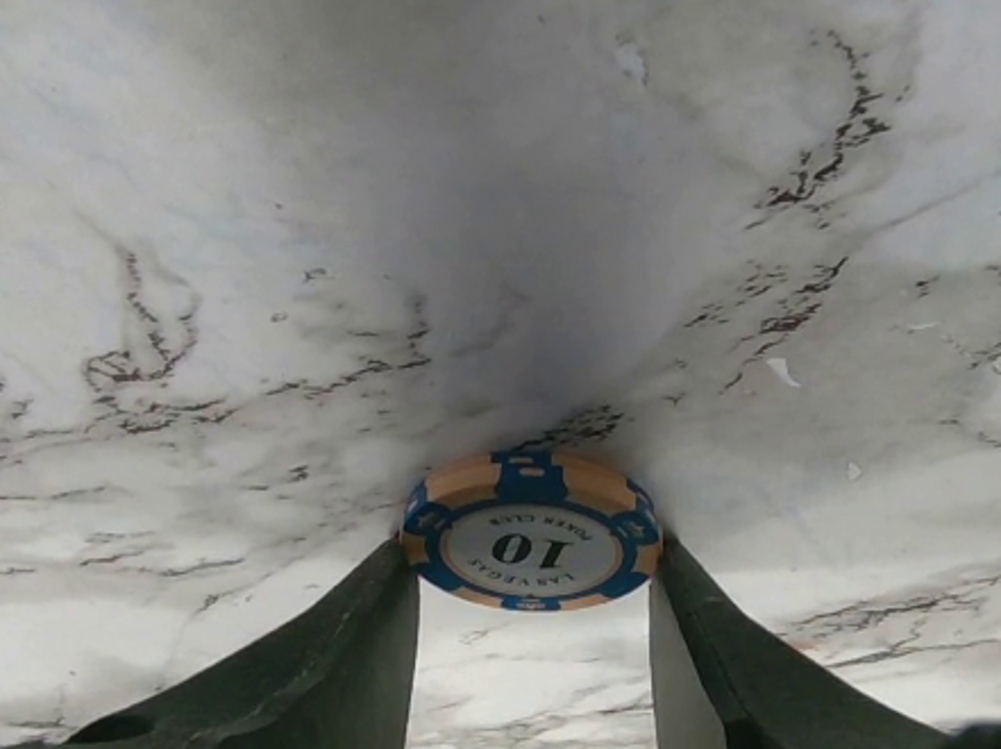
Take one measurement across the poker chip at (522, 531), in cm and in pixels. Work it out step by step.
Actual size: about 3.8 cm
Edges: (402, 531), (659, 531)
Apparent size = 659 - 402 = 257 px
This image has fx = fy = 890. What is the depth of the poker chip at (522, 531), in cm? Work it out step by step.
Depth = focal length * actual size / apparent size = 890 * 3.8 / 257 = 13.2 cm
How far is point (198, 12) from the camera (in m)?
0.076
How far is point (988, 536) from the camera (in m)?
0.143
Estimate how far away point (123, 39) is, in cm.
7.8
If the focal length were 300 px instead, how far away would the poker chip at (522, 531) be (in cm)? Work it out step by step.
Depth = focal length * actual size / apparent size = 300 * 3.8 / 257 = 4.4 cm
